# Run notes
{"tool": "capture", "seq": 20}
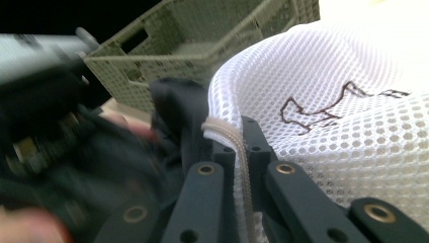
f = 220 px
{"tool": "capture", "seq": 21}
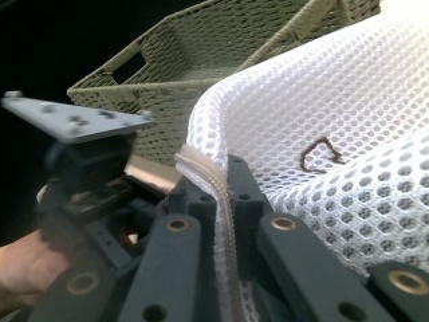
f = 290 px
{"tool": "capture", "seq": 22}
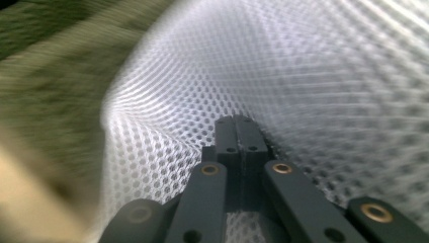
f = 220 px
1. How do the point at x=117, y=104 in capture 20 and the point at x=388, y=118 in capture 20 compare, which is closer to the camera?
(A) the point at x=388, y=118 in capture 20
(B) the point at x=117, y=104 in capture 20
A
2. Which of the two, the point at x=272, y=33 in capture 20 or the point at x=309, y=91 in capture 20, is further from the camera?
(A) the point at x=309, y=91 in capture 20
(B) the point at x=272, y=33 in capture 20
B
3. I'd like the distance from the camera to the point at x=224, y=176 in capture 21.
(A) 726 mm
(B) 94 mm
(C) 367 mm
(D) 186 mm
B
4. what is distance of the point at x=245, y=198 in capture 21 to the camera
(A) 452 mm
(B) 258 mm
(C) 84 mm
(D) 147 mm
C
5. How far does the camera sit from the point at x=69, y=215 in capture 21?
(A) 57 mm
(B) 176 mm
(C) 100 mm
B
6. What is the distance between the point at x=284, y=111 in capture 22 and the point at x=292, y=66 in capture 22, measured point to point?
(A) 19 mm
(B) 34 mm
A
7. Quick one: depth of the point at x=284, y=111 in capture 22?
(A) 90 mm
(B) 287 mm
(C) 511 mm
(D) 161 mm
A
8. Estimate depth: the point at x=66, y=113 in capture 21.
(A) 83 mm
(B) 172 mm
B
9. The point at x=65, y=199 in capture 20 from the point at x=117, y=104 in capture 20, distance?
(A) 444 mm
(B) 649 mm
A
